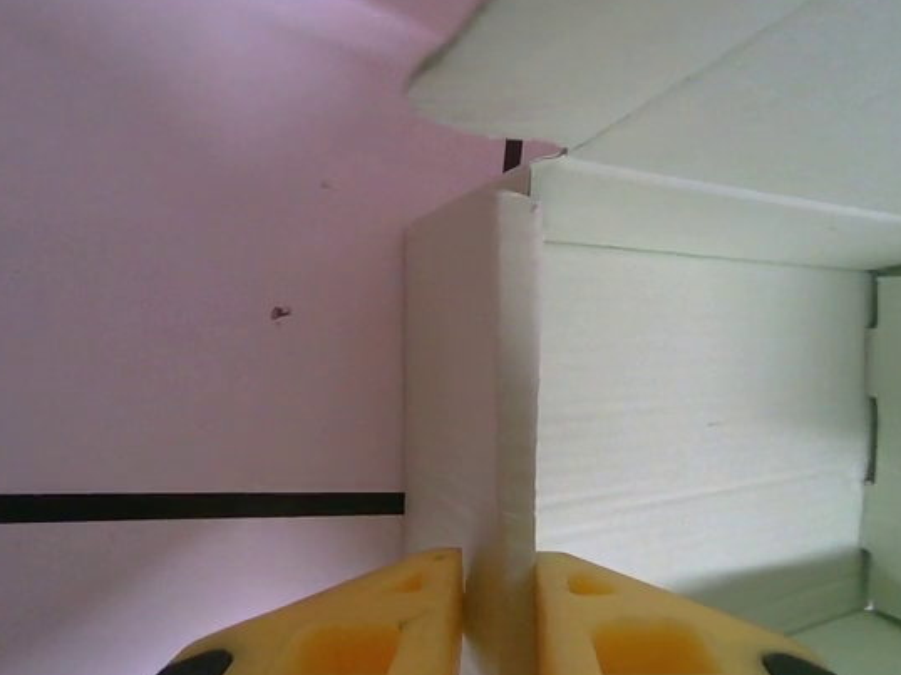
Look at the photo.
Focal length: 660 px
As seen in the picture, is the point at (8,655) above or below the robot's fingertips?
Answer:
below
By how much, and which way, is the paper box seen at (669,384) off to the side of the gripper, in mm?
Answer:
right by 40 millimetres
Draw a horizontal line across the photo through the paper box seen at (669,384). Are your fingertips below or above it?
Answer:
below
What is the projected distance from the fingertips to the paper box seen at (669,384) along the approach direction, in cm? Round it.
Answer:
6 centimetres
